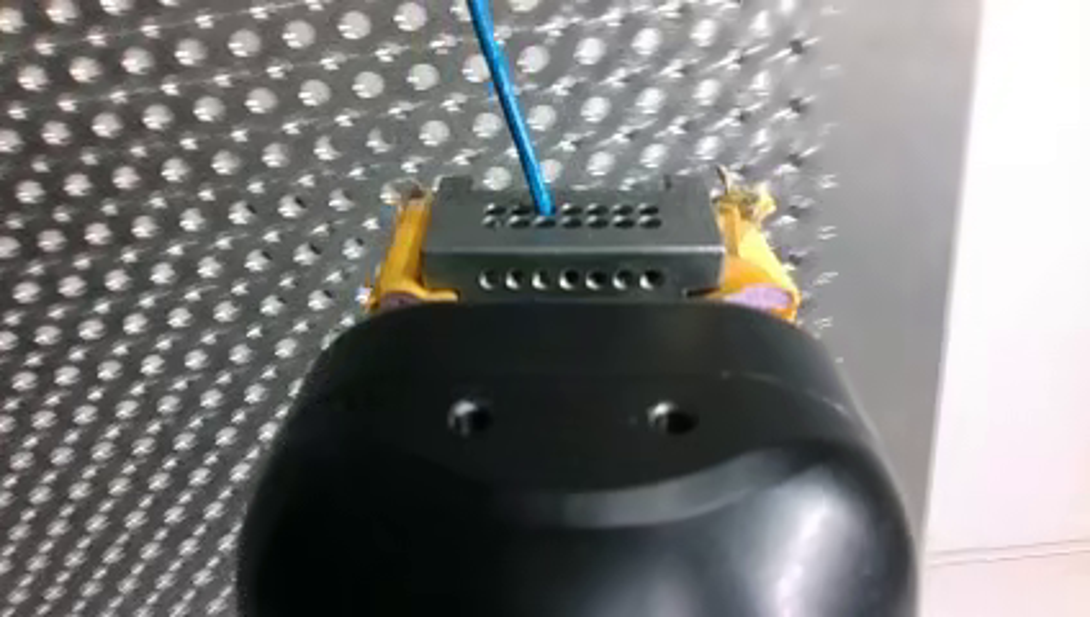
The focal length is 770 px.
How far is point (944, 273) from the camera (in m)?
0.308
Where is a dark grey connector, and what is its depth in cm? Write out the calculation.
Position in the image: (566, 266)
Edge pixels: (425, 238), (721, 241)
Size in the image = √((721 − 425)² + (241 − 238)²) = 296 px
True size ≈ 4.7 cm
Distance from the camera = focal length × true size / size in the image = 770 × 4.7 / 296 = 12.2 cm
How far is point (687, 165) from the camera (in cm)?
29.1
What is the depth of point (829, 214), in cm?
29.8
